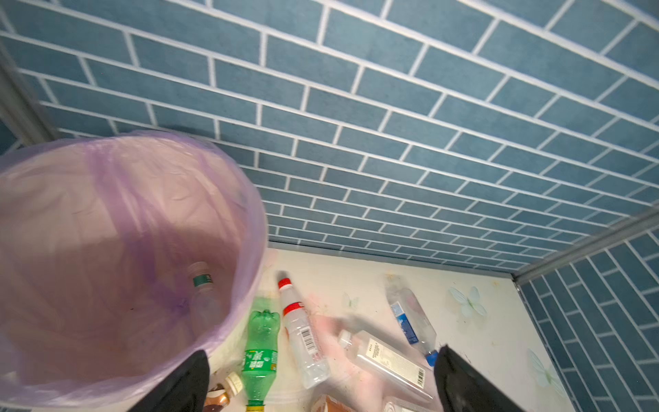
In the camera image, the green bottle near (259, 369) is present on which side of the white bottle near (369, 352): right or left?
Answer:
left
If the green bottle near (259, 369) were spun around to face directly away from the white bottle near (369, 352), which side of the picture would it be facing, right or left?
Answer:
left
